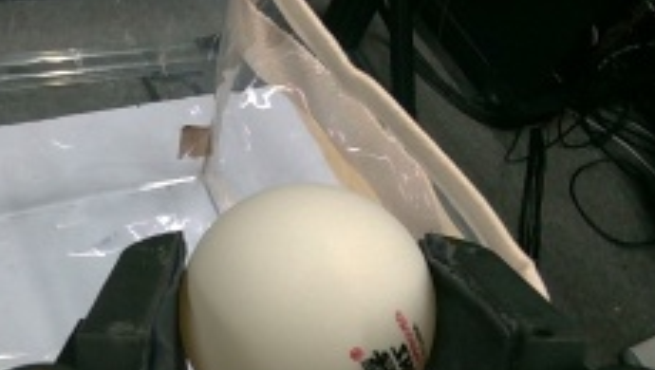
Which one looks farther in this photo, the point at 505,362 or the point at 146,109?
the point at 146,109

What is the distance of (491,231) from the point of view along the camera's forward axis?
0.624 ft

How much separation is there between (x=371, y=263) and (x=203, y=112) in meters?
0.30

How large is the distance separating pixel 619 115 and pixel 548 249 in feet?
1.94

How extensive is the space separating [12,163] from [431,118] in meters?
1.29

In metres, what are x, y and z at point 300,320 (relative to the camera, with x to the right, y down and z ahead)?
(-0.004, 0.017, 0.078)

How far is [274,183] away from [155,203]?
8.9cm

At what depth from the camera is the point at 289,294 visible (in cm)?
7.9

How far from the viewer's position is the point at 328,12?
60.42 inches

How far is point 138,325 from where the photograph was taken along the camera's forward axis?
6.9cm

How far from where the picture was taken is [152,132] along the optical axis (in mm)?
423

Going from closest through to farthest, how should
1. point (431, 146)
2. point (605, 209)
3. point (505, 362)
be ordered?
point (505, 362), point (431, 146), point (605, 209)

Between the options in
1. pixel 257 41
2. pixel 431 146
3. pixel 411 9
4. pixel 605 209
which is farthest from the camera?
pixel 605 209

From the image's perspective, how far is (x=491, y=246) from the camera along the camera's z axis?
191 millimetres

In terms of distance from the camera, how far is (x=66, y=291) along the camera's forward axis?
0.34 meters

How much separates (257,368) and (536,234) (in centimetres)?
145.4

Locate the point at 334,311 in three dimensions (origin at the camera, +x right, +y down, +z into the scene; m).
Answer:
(0.001, 0.016, 0.078)

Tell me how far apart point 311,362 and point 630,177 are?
178.8cm

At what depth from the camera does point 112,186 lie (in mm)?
387

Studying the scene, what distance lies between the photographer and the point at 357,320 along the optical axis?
0.08 meters

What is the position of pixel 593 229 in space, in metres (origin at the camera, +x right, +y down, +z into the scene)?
(0.618, 0.108, 1.532)

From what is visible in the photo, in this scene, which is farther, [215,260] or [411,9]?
[411,9]

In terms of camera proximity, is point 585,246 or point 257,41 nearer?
point 257,41
